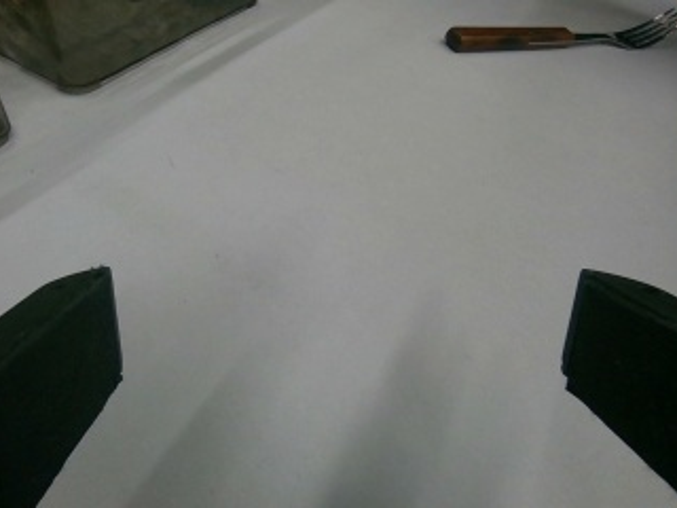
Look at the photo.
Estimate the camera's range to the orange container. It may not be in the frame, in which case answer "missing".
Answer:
missing
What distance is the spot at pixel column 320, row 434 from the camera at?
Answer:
12.8 centimeters
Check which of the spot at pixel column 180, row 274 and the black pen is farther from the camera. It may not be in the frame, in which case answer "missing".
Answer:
missing
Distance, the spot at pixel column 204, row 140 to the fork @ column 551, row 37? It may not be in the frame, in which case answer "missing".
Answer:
25.8 centimeters
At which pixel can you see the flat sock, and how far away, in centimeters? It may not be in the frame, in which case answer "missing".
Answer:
missing
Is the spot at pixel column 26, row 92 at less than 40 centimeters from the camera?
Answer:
yes
